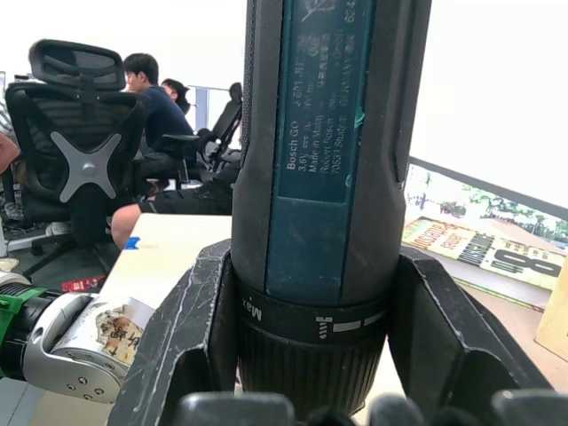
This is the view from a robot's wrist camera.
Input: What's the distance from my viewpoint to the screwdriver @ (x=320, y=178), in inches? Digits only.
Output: 2.5
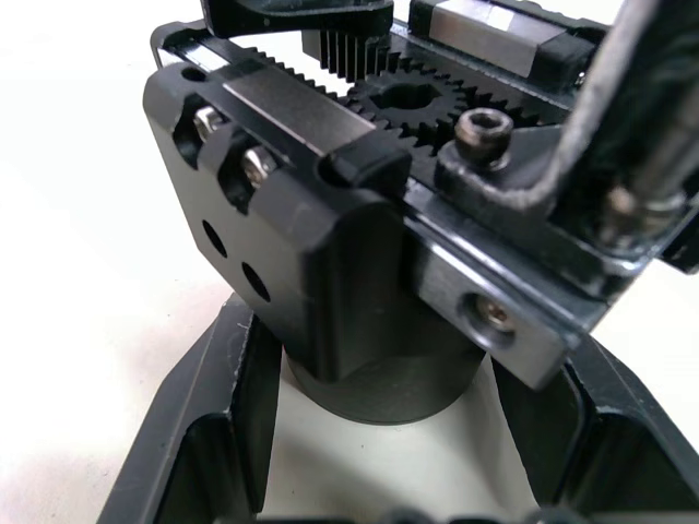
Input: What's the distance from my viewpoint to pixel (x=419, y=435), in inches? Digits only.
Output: 3.5
